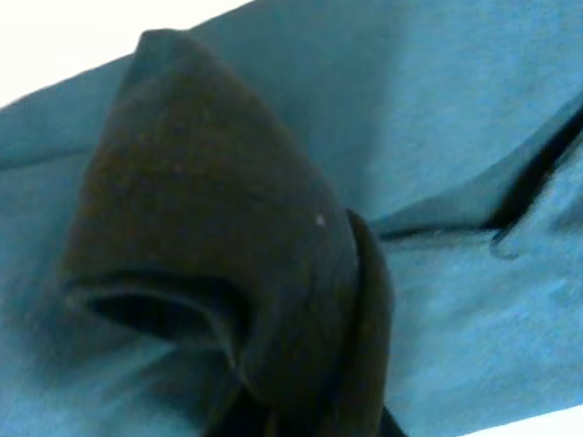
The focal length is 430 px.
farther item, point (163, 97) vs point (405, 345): point (405, 345)
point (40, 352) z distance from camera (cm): 16.4
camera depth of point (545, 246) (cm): 15.3
